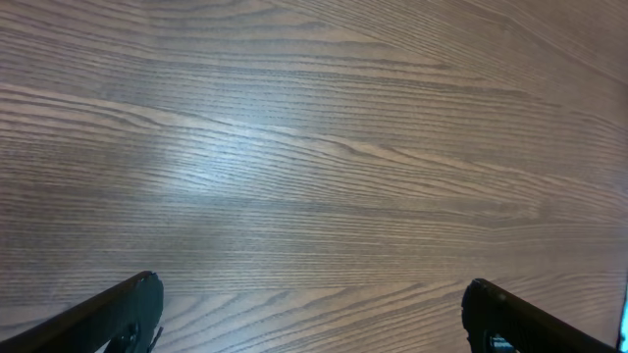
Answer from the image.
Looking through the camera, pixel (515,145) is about 480 mm away.
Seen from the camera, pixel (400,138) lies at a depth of 384 mm.
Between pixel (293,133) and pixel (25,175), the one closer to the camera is pixel (25,175).
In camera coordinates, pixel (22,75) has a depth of 232 mm.
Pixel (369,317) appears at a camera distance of 368 mm.
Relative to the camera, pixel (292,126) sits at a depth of 324 mm.
